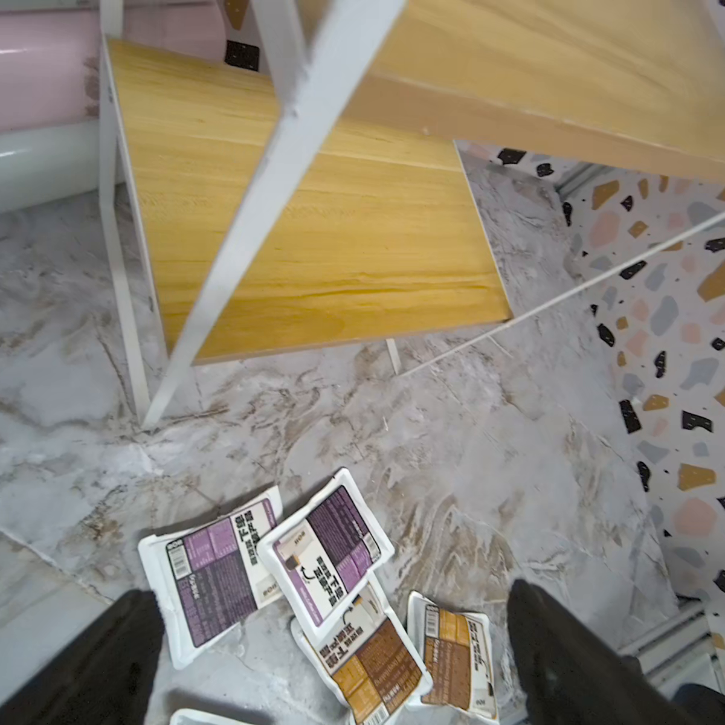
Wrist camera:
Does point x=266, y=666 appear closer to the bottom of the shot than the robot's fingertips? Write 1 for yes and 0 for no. 1.
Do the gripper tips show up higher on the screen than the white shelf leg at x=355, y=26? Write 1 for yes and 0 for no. 0.
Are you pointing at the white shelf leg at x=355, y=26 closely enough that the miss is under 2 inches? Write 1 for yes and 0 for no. 0
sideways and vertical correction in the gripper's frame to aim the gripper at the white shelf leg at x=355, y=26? Move 0.1 inches right and 4.2 inches up.
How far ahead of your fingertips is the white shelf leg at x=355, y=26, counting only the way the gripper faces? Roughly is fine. The white shelf leg at x=355, y=26 is 1 inch ahead.
